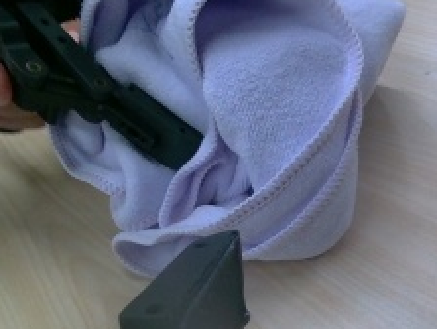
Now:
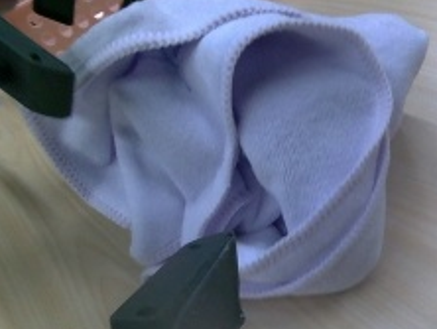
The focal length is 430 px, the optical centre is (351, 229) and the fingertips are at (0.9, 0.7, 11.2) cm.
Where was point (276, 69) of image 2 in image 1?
[242, 22]
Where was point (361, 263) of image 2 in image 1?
[331, 226]
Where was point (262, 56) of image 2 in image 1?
[229, 9]
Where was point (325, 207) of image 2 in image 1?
[292, 166]
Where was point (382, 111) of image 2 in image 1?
[353, 69]
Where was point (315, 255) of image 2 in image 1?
[282, 217]
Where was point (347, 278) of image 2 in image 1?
[317, 243]
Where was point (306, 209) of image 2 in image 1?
[272, 168]
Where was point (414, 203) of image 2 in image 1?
[389, 168]
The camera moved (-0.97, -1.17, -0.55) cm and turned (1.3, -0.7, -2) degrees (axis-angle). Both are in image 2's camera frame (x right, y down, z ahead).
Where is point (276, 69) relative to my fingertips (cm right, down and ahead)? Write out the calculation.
Match in image 1: (242, 22)
Lens distortion: small
With the camera's turn undone = (242, 22) rotated by (-1.3, 0.7, 2) degrees = (256, 31)
Parallax in y = 31 - 69 = -38 px
Pixels from centre = 31 - 229 = -198 px
Depth = (focal length · move down - pixels from centre · move ahead) / parallax = (430 · (-1.17) - (-198) · (-0.55)) / (-38) = (-503.1 - 108.9) / (-38) = -612 / (-38) = 16.1 cm
Right of the camera = (x - centre x) · depth / focal length = (276 - 351) · 16.1 / 430 = -2.8 cm
Down from the camera = (y - centre y) · depth / focal length = (69 - 229) · 16.1 / 430 = -6.0 cm
Offset = (right, down, depth) - fingertips = (-2.8, -6.0, 16.1) - (0.9, 0.7, 11.2) = (-3.7, -6.7, 4.9) cm
Between the fingers? no
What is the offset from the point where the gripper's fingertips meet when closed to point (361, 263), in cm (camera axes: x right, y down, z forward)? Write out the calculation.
Match in image 1: (331, 226)
Lens distortion: small
With the camera's turn undone = (331, 226) rotated by (-1.3, 0.7, 2) degrees = (336, 235)
Parallax in y = 235 - 263 = -28 px
Pixels from centre = 235 - 229 = 6 px
Depth = (focal length · move down - pixels from centre · move ahead) / parallax = (430 · (-1.17) - 6 · (-0.55)) / (-28) = (-503.1 - (-3.3)) / (-28) = -499.8 / (-28) = 17.9 cm
Right of the camera = (x - centre x) · depth / focal length = (361 - 351) · 17.9 / 430 = 0.4 cm
Down from the camera = (y - centre y) · depth / focal length = (263 - 229) · 17.9 / 430 = 1.4 cm
Offset = (right, down, depth) - fingertips = (0.4, 1.4, 17.9) - (0.9, 0.7, 11.2) = (-0.5, 0.7, 6.7) cm
Between the fingers? no
